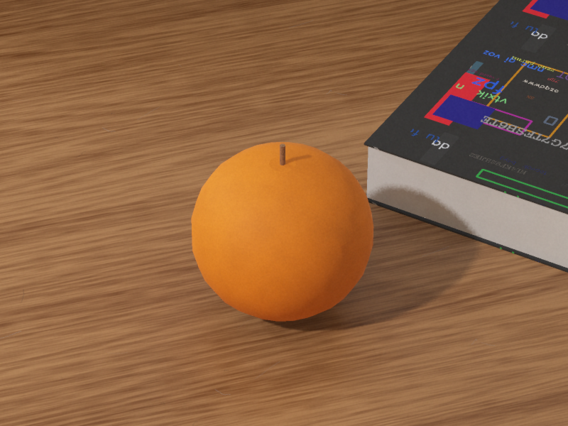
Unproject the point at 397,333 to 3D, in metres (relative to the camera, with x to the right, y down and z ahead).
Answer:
(0.052, 0.055, 1.019)

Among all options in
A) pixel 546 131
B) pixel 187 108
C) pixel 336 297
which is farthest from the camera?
pixel 187 108

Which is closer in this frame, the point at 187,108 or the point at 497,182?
the point at 497,182

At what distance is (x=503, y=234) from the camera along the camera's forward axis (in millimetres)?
1065

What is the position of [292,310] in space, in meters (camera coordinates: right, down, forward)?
(0.004, 0.044, 0.994)

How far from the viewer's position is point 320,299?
0.994 m

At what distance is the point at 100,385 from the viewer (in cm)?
99.0

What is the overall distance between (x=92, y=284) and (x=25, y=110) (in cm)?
14.9

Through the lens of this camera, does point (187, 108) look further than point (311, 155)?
Yes

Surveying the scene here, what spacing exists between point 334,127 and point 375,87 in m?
0.043

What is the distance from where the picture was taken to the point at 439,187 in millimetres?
1070

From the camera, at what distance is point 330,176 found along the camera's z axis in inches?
39.09

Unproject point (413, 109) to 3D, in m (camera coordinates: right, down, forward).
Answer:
(0.064, -0.051, 1.099)

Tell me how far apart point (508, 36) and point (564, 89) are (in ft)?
0.177

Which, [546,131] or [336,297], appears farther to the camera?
[546,131]

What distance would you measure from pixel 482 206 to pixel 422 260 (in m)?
0.039

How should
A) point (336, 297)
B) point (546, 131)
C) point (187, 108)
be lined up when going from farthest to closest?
point (187, 108) → point (546, 131) → point (336, 297)

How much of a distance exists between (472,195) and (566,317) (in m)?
0.077

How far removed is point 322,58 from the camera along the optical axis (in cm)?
119.7

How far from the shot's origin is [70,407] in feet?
3.210

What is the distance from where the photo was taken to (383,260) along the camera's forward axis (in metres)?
1.061

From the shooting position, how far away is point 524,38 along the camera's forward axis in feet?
3.773

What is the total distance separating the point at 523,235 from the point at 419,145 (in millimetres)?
67
